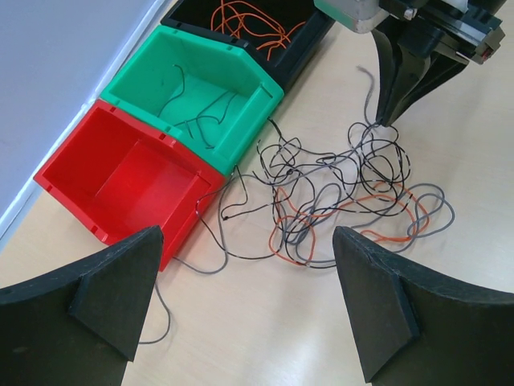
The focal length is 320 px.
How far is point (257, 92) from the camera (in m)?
0.346
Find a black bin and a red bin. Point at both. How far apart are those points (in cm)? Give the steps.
Black bin: pixel (189, 16), depth ≈ 41.1 cm
Red bin: pixel (125, 178), depth ≈ 41.2 cm
Offset in the image plane ≈ 23.0 cm
Depth offset = 41.2 − 41.1 = 0.1 cm
Total distance = √(offset in the image plane² + depth offset²) = √(23.0² + 0.1²) = 23.0 cm
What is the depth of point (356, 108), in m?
0.355
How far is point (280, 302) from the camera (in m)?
0.301
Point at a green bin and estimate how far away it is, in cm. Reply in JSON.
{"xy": [197, 88], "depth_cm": 43.5}
